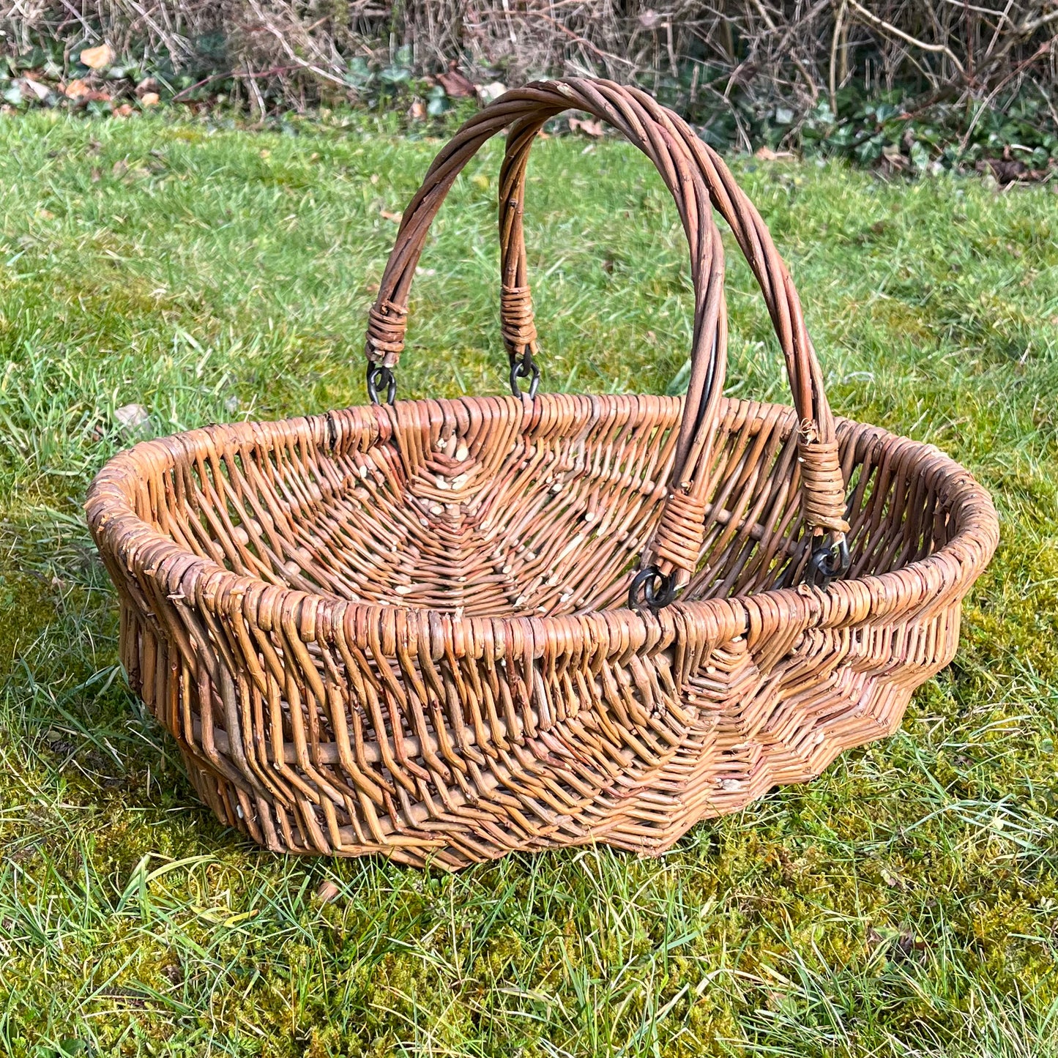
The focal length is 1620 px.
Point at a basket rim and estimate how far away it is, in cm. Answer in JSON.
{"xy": [637, 627], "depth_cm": 78.4}
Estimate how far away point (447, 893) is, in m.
0.871
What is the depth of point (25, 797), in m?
0.915
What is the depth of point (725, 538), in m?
1.115
